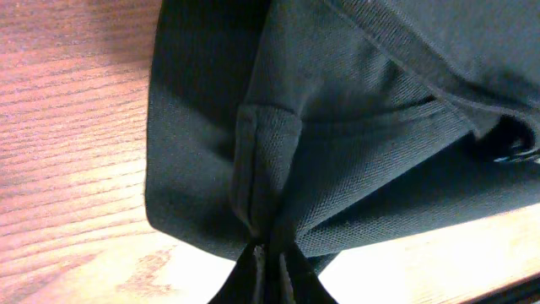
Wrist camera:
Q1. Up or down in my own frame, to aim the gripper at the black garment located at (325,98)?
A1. up

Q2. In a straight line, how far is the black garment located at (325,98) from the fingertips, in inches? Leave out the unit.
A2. 3.4

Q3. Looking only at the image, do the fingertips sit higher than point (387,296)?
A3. yes

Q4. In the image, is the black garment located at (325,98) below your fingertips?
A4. no

